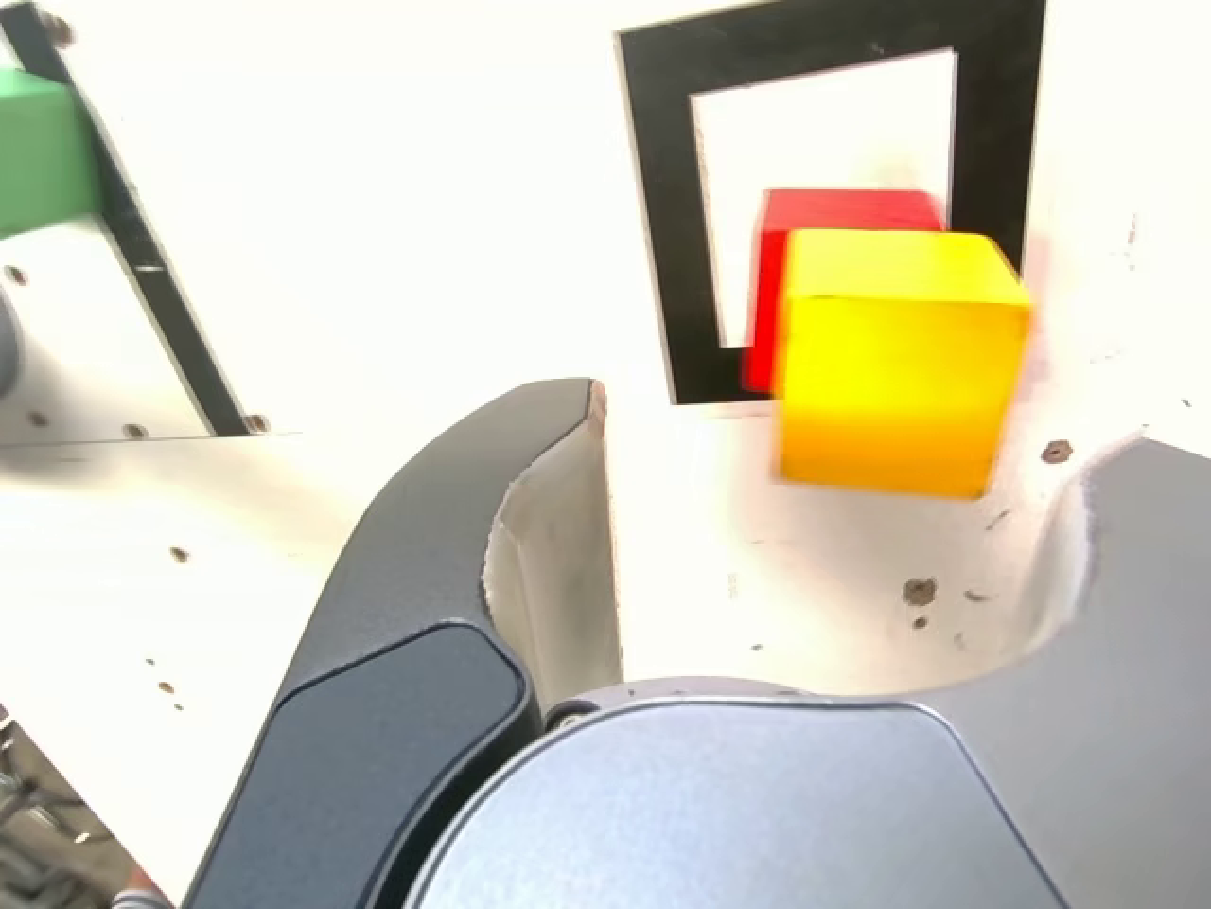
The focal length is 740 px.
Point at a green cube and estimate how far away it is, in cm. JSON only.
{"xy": [38, 154], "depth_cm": 22.5}
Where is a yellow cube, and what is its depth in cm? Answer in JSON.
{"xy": [890, 362], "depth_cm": 12.6}
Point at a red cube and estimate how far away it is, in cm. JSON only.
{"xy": [833, 213], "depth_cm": 17.2}
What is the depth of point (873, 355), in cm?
12.6
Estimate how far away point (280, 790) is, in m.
0.062
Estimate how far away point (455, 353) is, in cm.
24.8
